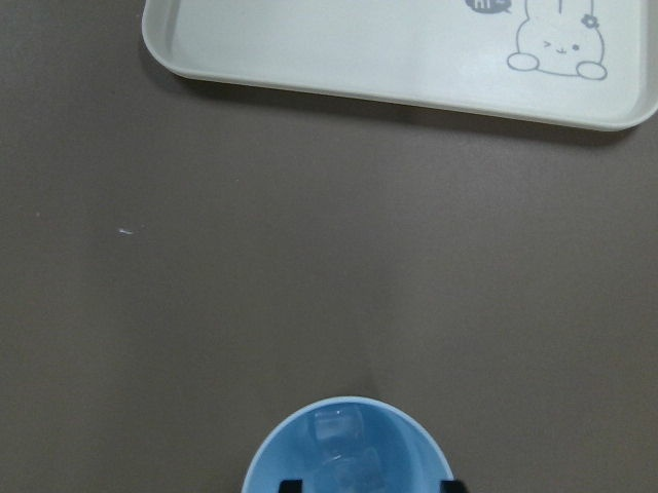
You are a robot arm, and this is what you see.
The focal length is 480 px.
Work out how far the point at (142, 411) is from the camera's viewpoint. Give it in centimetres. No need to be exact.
Roughly 25cm.
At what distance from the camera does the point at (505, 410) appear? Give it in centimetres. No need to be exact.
Roughly 25cm.
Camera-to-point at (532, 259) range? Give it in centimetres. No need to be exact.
Roughly 27cm.
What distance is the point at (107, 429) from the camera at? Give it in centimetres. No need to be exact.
Roughly 25cm.
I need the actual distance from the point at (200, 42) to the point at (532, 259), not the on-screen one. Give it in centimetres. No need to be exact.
Roughly 23cm.
